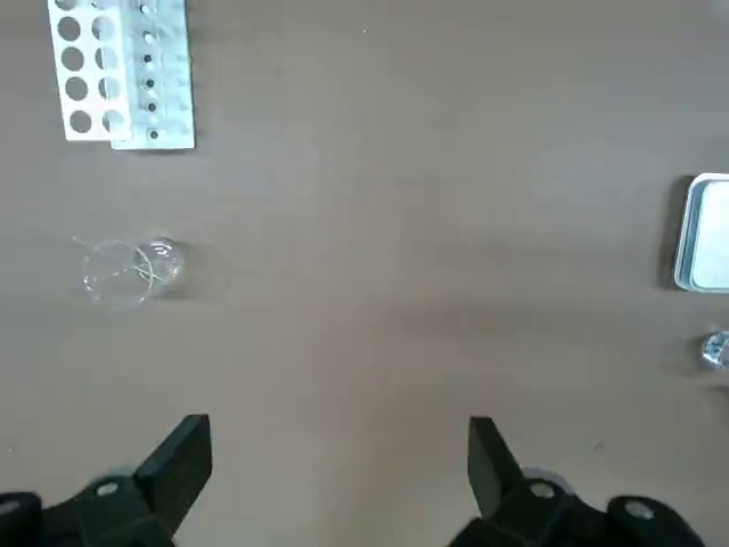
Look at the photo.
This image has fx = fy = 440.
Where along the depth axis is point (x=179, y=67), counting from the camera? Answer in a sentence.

The distance from the camera to point (x=179, y=67) is 53.0 cm.

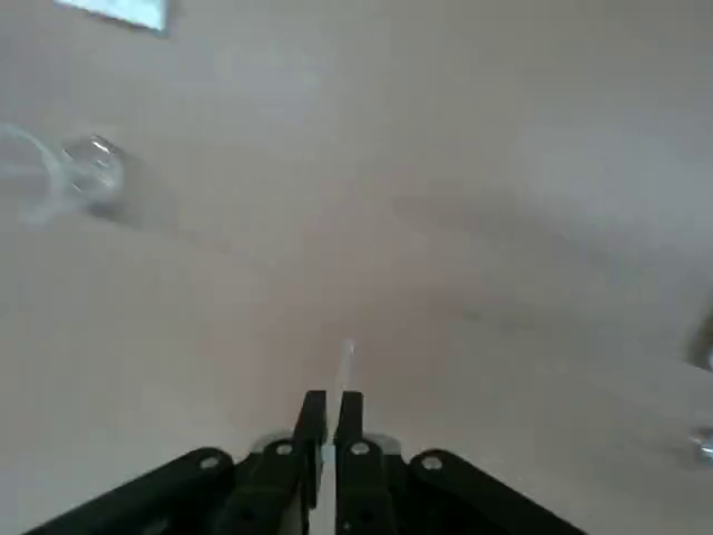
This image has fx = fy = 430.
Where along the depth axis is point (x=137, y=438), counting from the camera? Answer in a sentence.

The distance from the camera to point (x=137, y=438) is 53.6 cm.

